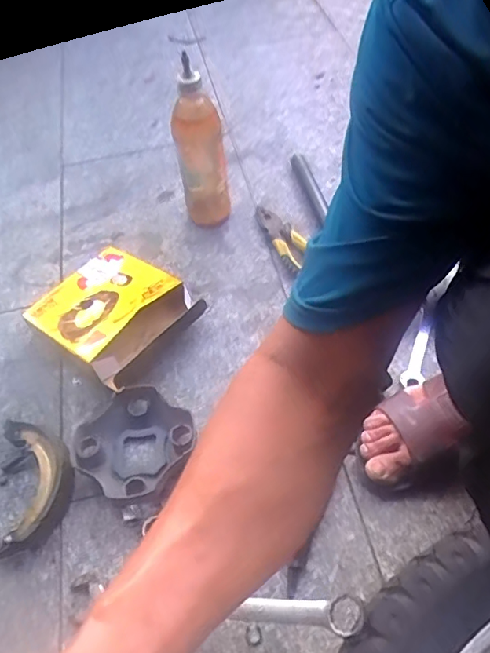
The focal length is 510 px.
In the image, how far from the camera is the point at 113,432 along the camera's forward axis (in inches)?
22.49

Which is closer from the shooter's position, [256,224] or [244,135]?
[256,224]

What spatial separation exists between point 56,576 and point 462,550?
375 millimetres

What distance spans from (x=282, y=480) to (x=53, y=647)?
348 mm

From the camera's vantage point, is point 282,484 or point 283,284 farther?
point 283,284

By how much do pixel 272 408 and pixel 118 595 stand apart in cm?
12.3

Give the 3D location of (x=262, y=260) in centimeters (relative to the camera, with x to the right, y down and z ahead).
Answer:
(2.4, -9.2, 71.3)

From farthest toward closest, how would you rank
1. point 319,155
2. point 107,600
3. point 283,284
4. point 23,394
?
point 319,155
point 283,284
point 23,394
point 107,600

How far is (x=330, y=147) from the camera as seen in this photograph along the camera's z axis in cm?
83.3

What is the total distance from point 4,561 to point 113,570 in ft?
0.364

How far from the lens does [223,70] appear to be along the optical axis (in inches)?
36.53

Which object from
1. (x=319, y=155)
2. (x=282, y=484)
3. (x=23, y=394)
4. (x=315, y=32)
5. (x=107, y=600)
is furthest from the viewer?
(x=315, y=32)

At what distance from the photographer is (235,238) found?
0.740m

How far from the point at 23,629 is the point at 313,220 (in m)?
0.598

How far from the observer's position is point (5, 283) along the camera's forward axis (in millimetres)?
727

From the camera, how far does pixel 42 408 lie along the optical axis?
618 mm

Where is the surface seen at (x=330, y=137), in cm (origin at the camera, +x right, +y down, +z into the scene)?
(14.0, -31.0, 84.6)

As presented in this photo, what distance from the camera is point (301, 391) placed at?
0.301 m

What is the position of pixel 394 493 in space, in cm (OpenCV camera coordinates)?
(15.2, 17.0, 52.4)

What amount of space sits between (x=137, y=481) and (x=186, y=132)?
0.421 metres

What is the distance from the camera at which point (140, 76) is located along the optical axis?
3.113 feet

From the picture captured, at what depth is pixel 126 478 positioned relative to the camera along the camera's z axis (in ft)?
1.779

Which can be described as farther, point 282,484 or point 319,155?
point 319,155
